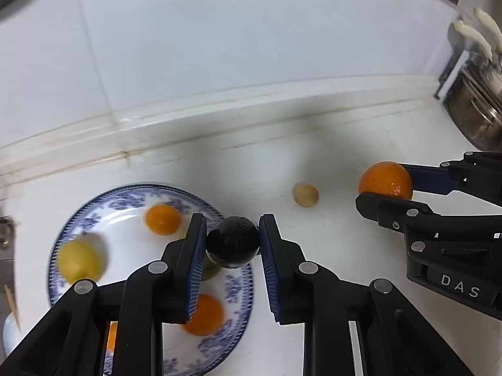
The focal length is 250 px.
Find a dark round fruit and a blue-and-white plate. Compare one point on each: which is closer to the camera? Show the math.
Dark round fruit: at (234, 242), depth ≈ 11.4 cm
Blue-and-white plate: at (112, 222), depth ≈ 25.2 cm
Depths: 11.4 < 25.2
Closer: dark round fruit
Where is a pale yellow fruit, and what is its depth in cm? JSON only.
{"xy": [77, 260], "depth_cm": 18.8}
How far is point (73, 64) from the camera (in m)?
0.21
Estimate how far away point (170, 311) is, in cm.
6.4
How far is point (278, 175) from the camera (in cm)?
31.4
